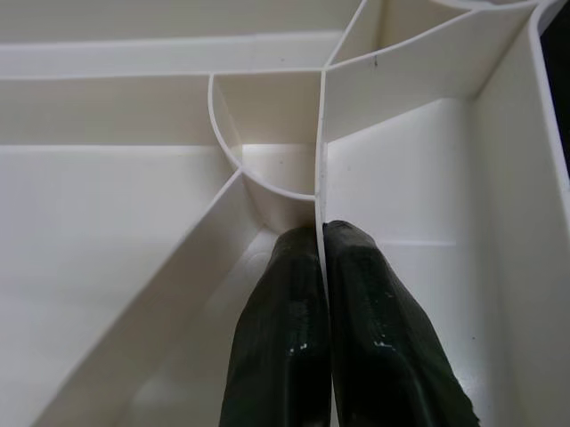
Q1. What is the depth value of the spot at pixel 412,300?
A1. 2.6in.

Q2. How far away does the spot at pixel 345,186 sit from the point where this was shot?
A2. 4.7in.

Q3. Which is farther out, the spot at pixel 438,177 or the spot at pixel 552,145?
A3. The spot at pixel 438,177.

Q4. The spot at pixel 443,225 is how far from the spot at pixel 438,177?
A4. 0.7in.

Q5. How far is the spot at pixel 477,16 from me, looking through this camera?
A5. 3.7in.

Q6. From the camera's point of view, which is nearer: the spot at pixel 272,260 or the spot at pixel 443,225?
A6. The spot at pixel 272,260.

